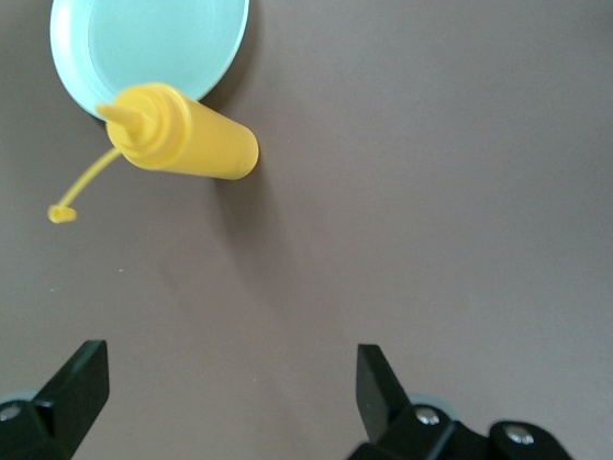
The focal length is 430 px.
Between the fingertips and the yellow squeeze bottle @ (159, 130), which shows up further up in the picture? the yellow squeeze bottle @ (159, 130)
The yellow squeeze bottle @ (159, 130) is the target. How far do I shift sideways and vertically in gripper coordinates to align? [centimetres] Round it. left: 4 cm, then up: 9 cm
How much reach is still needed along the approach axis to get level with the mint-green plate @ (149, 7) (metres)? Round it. 0.25 m
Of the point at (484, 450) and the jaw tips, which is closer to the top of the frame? the jaw tips
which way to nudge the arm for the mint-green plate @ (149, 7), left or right left
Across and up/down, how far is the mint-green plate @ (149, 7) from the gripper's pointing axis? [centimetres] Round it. left: 9 cm, then up: 21 cm
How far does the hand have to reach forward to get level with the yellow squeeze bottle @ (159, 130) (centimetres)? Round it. 6 cm
